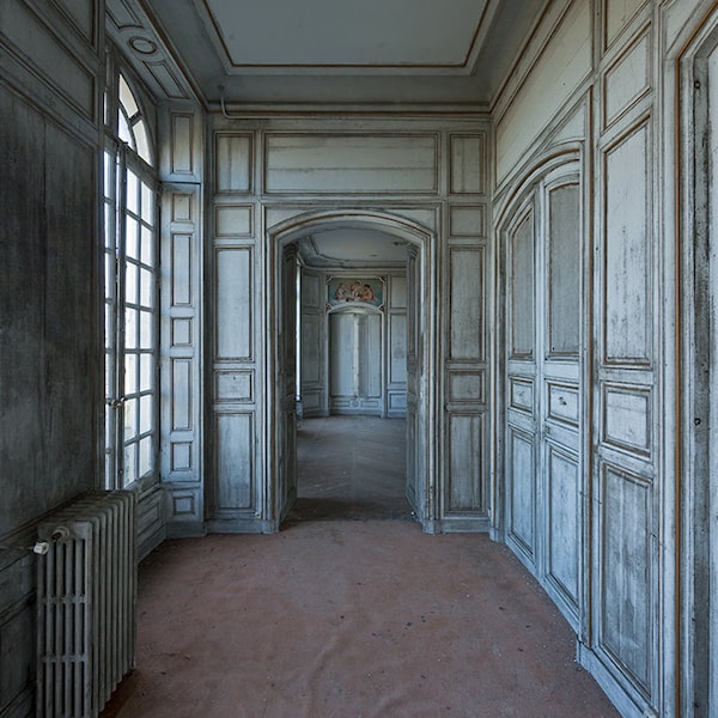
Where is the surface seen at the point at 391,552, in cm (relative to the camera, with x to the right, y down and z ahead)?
(24, 143, 347)

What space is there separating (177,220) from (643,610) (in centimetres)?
380

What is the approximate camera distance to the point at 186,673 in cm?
219

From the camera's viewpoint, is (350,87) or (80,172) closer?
(80,172)

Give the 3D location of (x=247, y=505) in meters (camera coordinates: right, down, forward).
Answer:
(-0.92, 1.21, 3.87)

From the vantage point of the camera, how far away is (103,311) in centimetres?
233

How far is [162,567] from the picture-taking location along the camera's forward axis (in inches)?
127

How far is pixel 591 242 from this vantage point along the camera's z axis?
2.20 metres

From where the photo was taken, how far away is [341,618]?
263 centimetres

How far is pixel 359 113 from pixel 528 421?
110 inches

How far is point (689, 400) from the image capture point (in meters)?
1.60

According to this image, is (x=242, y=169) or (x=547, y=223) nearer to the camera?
(x=547, y=223)

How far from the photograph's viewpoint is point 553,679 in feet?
7.07

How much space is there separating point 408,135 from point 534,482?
113 inches

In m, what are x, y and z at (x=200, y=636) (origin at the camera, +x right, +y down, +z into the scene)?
(-0.83, 1.45, 2.46)

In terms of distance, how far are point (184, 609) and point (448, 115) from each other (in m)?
4.03

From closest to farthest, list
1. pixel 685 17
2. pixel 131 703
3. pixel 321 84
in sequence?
pixel 685 17 < pixel 131 703 < pixel 321 84

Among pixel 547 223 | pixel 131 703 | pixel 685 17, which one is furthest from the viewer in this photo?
pixel 547 223

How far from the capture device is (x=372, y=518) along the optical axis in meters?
4.13

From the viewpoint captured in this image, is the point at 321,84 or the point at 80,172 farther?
the point at 321,84

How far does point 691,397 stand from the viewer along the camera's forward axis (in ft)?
5.25

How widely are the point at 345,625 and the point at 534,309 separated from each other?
2.22 meters

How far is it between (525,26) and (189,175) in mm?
2600
